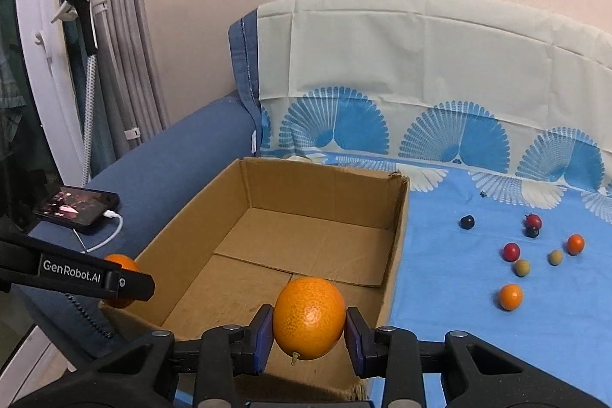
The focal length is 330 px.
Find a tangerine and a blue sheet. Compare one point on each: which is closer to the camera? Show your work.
Tangerine: at (309, 307), depth: about 12.8 cm
Blue sheet: at (571, 308), depth: about 37.4 cm
Comparison: 12.8 < 37.4
Closer to the camera: tangerine
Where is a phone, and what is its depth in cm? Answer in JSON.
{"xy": [72, 207], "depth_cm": 37.2}
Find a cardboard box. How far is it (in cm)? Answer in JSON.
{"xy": [269, 223], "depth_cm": 55.0}
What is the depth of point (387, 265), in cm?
45.2
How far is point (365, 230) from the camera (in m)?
0.523
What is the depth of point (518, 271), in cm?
44.3
